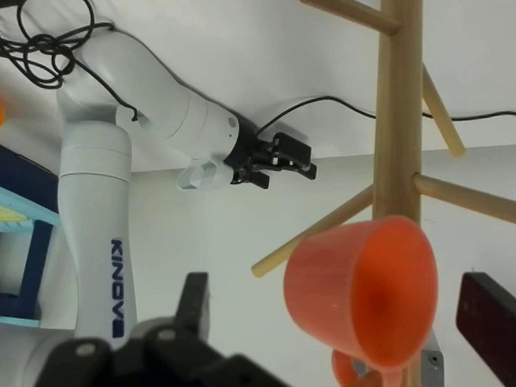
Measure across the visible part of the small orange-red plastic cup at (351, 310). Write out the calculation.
Actual size: about 6.3 cm
Edge pixels: (295, 322), (436, 294)
Size in pixels = sqrt((436 - 295)^2 + (322 - 294)^2) = 144 px
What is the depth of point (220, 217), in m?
0.816
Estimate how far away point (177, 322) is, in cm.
12.3
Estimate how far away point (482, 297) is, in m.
0.143
